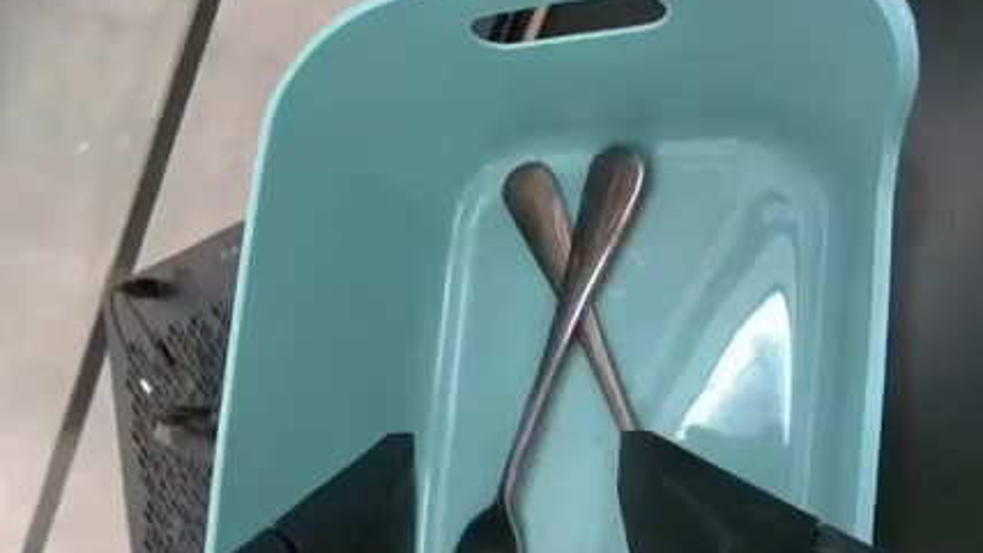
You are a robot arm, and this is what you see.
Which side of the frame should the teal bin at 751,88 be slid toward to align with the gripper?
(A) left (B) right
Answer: A
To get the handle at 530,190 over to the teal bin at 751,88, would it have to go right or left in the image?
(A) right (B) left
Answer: A
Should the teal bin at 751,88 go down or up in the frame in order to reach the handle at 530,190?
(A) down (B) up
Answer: A
